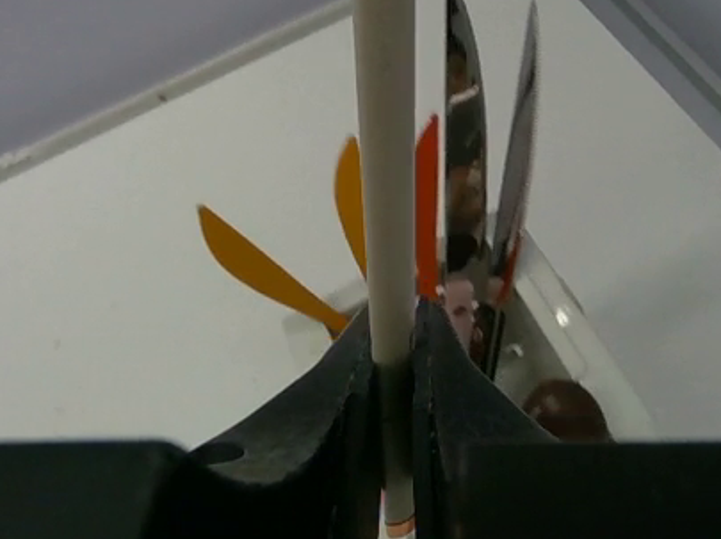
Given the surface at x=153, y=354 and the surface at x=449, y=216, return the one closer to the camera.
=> surface at x=449, y=216
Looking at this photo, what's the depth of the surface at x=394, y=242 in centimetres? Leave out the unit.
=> 10.5
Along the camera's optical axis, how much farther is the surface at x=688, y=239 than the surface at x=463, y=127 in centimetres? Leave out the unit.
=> 13.3
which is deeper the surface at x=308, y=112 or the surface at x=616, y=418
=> surface at x=308, y=112
